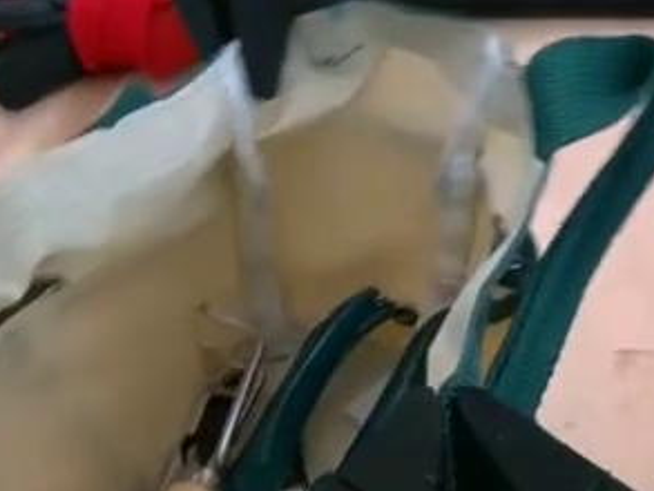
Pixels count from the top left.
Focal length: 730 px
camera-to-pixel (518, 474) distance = 7.3 centimetres
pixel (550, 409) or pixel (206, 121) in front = pixel (206, 121)
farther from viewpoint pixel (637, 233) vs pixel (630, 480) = pixel (637, 233)
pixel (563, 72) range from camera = 15.8 centimetres
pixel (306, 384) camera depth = 18.8 centimetres
